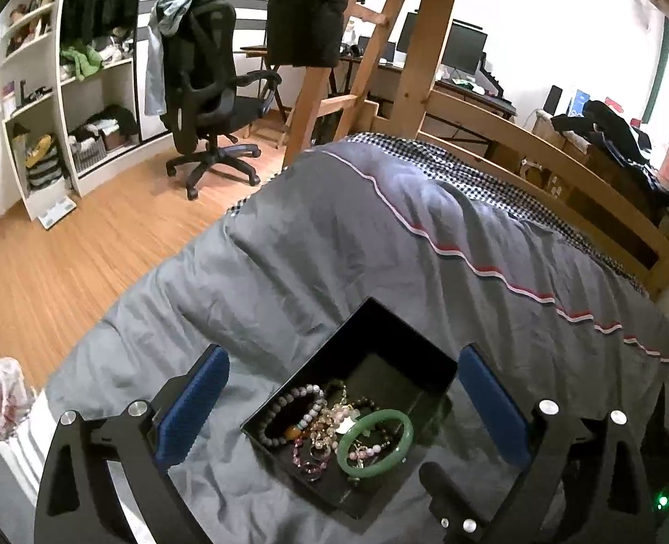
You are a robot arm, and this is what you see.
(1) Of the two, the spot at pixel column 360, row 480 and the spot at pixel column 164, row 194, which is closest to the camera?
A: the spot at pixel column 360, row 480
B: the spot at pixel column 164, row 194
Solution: A
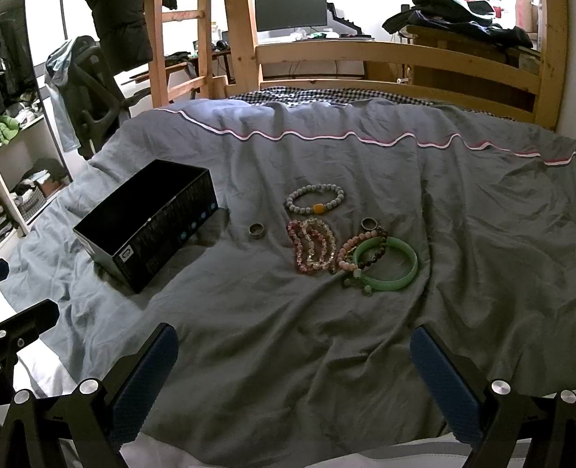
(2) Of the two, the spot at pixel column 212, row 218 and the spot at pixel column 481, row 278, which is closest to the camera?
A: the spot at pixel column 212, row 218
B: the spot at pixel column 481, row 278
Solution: B
